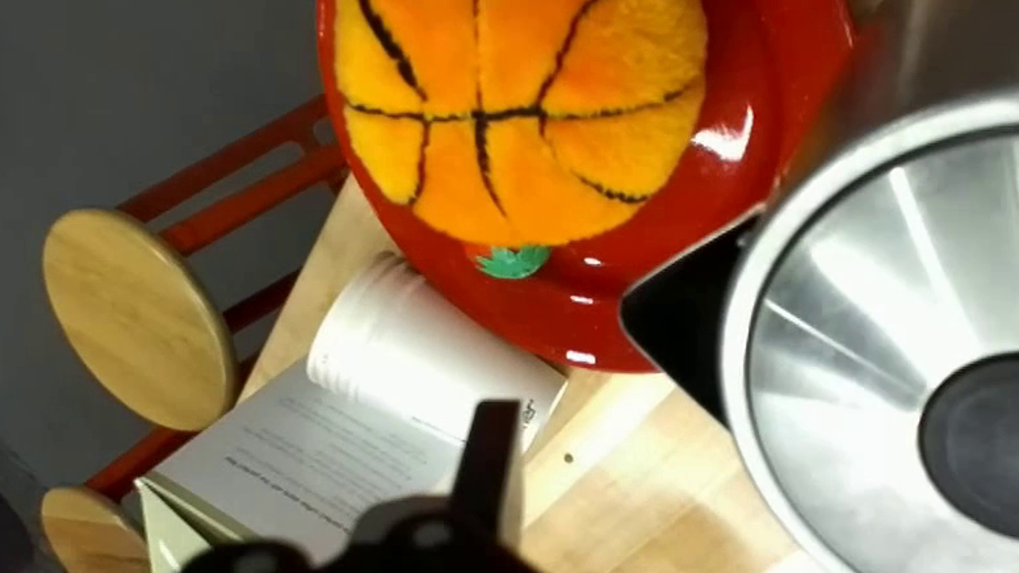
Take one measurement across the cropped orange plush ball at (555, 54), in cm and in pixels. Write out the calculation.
Physical size: about 13.2 cm
Opposite edges: (335, 54), (704, 54)
Apparent size = 704 - 335 = 369 px
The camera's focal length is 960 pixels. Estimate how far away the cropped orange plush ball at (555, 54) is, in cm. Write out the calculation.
Depth = focal length * physical size / apparent size = 960 * 13.2 / 369 = 34.3 cm
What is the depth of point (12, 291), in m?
2.79
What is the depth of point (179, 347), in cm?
127.8
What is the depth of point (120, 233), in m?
1.21
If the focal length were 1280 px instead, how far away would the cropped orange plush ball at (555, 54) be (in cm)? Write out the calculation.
Depth = focal length * physical size / apparent size = 1280 * 13.2 / 369 = 45.8 cm
